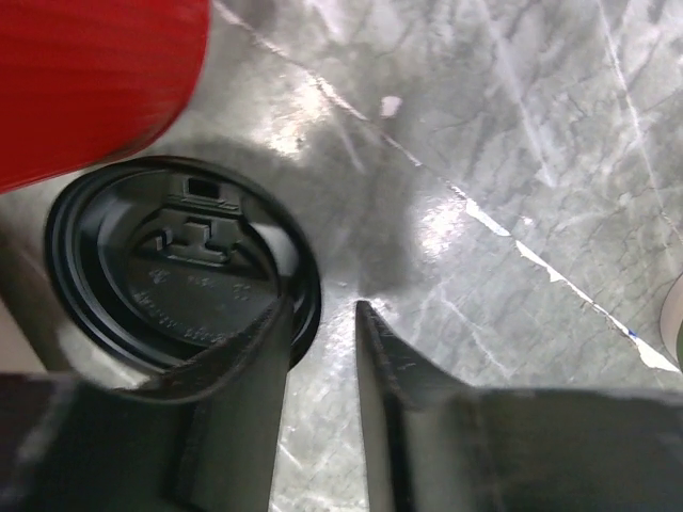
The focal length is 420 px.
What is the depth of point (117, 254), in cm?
15.1
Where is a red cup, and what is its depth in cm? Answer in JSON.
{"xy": [98, 75], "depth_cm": 9.1}
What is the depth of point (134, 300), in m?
0.16
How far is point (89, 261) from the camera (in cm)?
15.1
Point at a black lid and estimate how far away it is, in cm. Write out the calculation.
Pixel: (172, 251)
Opposite edges: (48, 268), (312, 258)
Span in the image = sqrt((312 - 48)**2 + (268 - 258)**2) = 264 px
Actual span ~ 9.6 cm
Depth = focal length * actual span / span in the image = 420 * 9.6 / 264 = 15.3 cm
